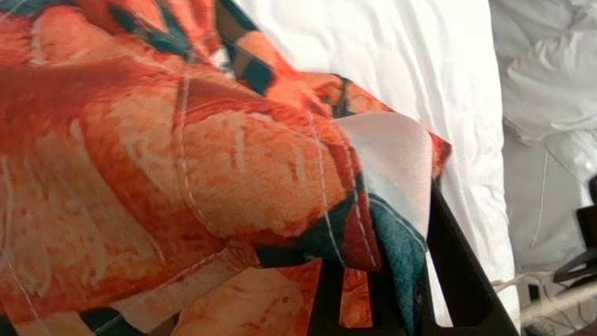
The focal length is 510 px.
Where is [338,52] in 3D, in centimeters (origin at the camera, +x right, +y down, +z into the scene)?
(3.8, -10.6, 47.3)

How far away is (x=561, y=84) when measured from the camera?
3.403 feet

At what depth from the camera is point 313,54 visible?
45.0 cm

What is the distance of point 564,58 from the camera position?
1026 mm

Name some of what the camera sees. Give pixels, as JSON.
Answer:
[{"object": "cloth", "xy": [113, 145]}]

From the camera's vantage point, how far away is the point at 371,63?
0.510 metres

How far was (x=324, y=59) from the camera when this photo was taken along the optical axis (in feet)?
1.510

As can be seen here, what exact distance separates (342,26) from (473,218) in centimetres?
32.0

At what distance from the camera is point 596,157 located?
1073mm

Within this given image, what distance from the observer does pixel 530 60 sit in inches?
42.10

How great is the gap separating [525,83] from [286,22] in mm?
827

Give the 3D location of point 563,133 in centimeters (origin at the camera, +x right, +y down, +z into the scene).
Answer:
(59.3, -7.7, 108.5)

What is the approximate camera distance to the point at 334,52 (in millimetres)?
470
